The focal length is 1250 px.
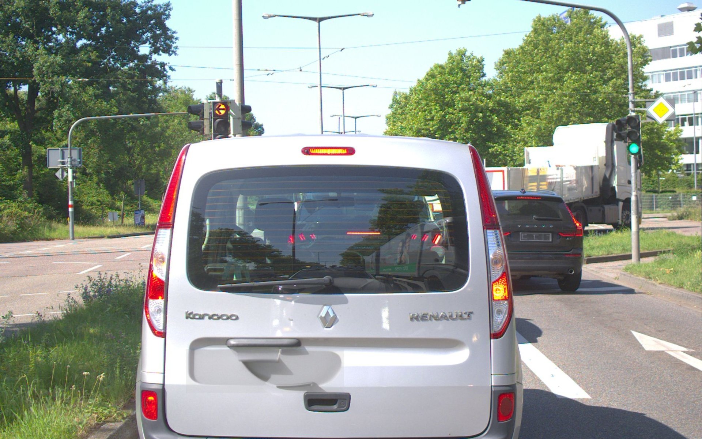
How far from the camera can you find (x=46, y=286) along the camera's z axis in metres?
23.5

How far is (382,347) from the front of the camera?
17.4 ft

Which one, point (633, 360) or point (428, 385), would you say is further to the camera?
point (633, 360)

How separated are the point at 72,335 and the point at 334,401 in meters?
6.17

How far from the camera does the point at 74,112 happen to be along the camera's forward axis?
220 feet

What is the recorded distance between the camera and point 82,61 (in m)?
68.6

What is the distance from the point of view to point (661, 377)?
35.7ft

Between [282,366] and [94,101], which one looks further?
[94,101]

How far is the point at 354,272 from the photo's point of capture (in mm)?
5281

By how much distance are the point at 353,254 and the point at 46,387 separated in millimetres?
3561

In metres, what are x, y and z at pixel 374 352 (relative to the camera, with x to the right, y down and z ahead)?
(0.11, 0.58, 5.36)

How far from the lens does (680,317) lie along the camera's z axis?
1618cm

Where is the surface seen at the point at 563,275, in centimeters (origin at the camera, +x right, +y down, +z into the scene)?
(334, 93, 1943)

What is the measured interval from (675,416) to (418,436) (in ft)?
13.4

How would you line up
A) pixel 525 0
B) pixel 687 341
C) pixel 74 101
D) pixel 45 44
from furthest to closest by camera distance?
pixel 45 44
pixel 74 101
pixel 525 0
pixel 687 341

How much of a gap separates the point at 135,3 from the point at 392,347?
238ft

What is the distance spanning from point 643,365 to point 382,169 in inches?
268

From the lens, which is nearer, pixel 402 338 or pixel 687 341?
pixel 402 338

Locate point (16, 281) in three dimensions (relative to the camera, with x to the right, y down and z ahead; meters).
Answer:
(-6.86, 1.36, 25.84)

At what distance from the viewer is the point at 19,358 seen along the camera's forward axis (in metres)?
9.76

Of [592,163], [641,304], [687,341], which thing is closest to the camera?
[687,341]

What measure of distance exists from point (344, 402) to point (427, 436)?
1.28 ft

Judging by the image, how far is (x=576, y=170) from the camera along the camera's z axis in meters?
37.0
